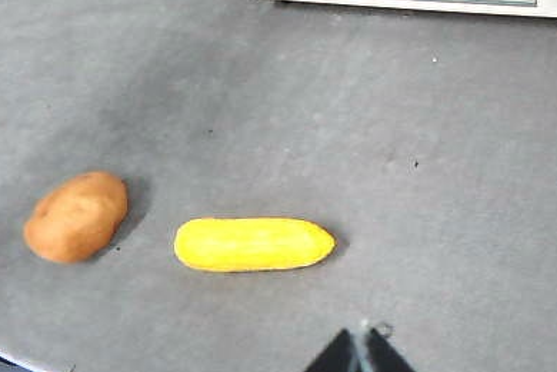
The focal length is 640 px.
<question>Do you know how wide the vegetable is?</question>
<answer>6.7 centimeters</answer>
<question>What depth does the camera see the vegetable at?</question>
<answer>55.1 centimeters</answer>
